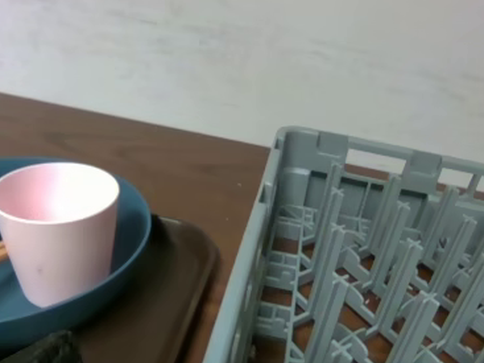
Is the claim 'the pink cup is not on the left side of the photo' correct?
(1) yes (2) no
Answer:
2
If the pink cup were pushed directly away from the centre of the photo, which way would it move in the image, right or left?
(1) left (2) right
Answer:
1
